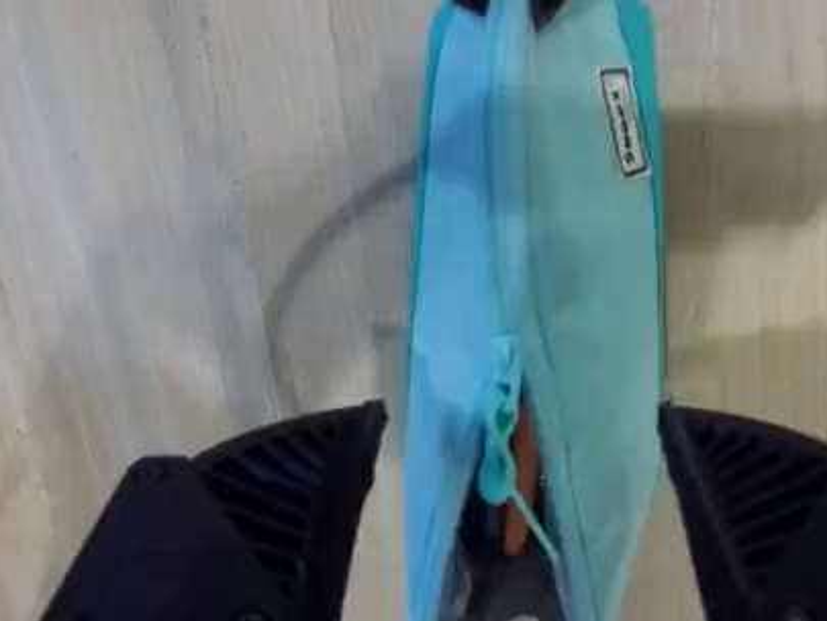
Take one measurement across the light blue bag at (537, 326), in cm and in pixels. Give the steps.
Actual size ≈ 8.3 cm
Edge pixels: (412, 323), (661, 330)
Apparent size = √((661 - 412)² + (330 - 323)²) = 249 px
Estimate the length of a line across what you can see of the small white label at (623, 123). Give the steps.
Actual size ≈ 3.3 cm
Edge pixels: (612, 68), (635, 176)
Apparent size = √((635 - 612)² + (176 - 68)²) = 110 px
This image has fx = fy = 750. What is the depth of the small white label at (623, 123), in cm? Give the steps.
Distance = focal length · actual size / apparent size = 750 · 3.3 / 110 = 22.5 cm
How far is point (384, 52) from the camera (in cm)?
27.1
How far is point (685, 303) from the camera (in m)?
0.288
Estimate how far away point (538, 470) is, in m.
0.209
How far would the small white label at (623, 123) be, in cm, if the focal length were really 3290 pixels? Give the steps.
Distance = focal length · actual size / apparent size = 3290 · 3.3 / 110 = 98.7 cm
